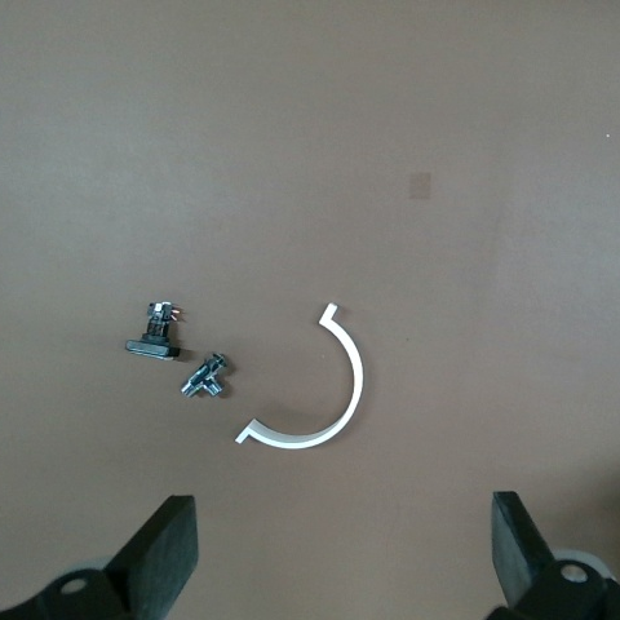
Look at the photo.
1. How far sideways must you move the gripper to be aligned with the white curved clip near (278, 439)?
10.8cm left
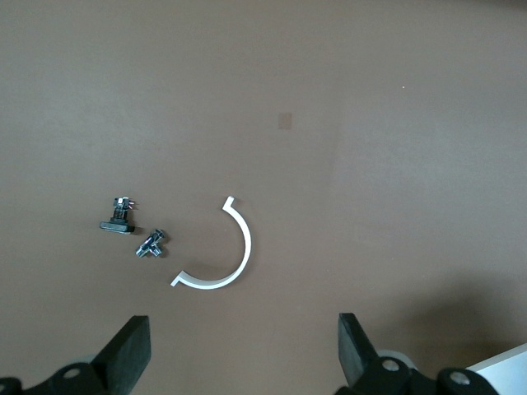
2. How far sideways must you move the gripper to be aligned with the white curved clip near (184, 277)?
14.1cm left
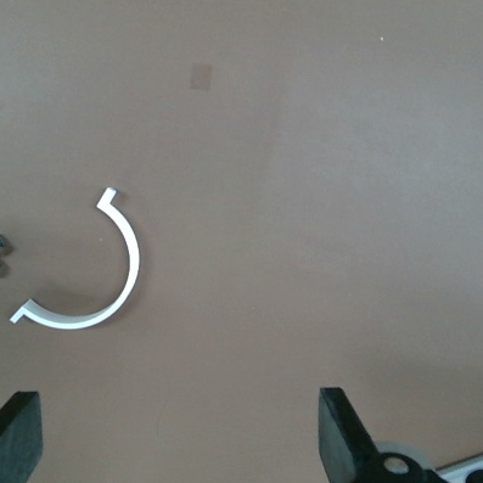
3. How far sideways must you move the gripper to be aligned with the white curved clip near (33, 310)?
20.2cm left
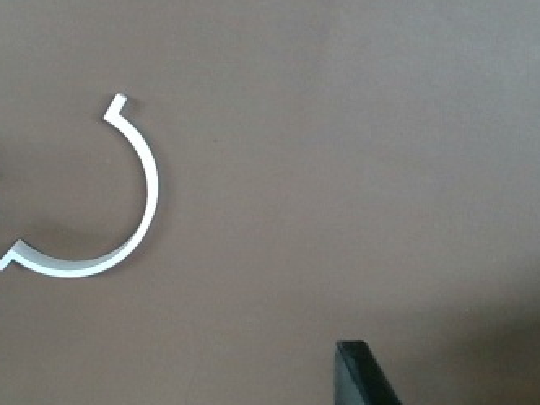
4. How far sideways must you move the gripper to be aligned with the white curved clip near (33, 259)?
13.6cm left
